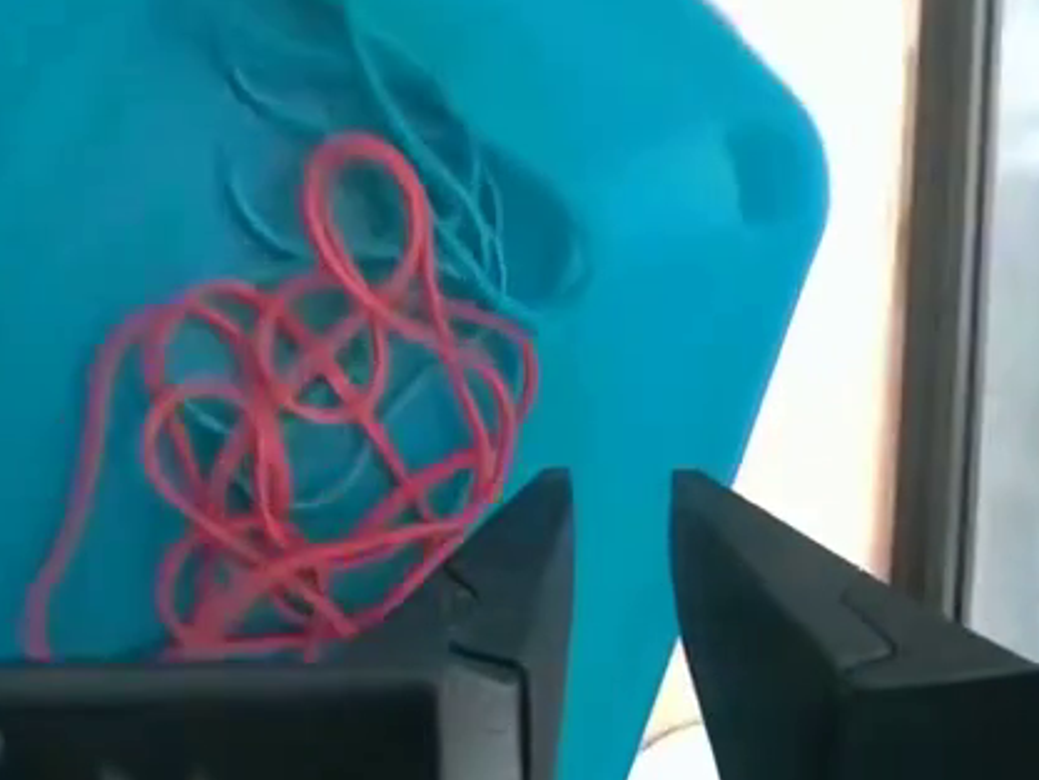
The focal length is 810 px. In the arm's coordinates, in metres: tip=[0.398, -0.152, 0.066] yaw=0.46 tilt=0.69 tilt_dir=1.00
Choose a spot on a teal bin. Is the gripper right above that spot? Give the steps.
Teal bin: at (13, 218)
Where the gripper would land: (397, 442)
Offset right in the picture ~ -0.066 m
Offset up in the picture ~ 0.040 m
Picture right, in the arm's axes = (cos(yaw), sin(yaw)) = (cos(0.46), sin(0.46)) = (0.896, 0.444)
Picture up, in the arm's axes = (-sin(yaw), cos(yaw)) = (-0.444, 0.896)
Move = offset right * picture right + offset up * picture up = -0.066 * (0.896, 0.444) + 0.040 * (-0.444, 0.896) = (-0.077, 0.007) m
Target = tip + move = (0.398, -0.152) + (-0.077, 0.007) = (0.321, -0.145) m
Length of the move = sqrt((-0.077)**2 + 0.007**2) = 0.077 m
Lined up (within 0.02 m)? 0.077 >= 0.02, so no
